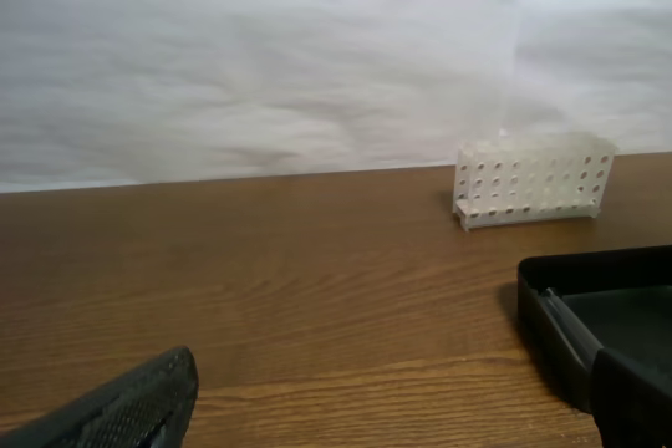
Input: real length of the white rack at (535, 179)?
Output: 18.5 cm
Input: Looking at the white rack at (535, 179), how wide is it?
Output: 9.8 cm
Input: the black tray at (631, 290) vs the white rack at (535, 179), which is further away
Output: the white rack
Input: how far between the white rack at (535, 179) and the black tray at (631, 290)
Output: 15.5 cm
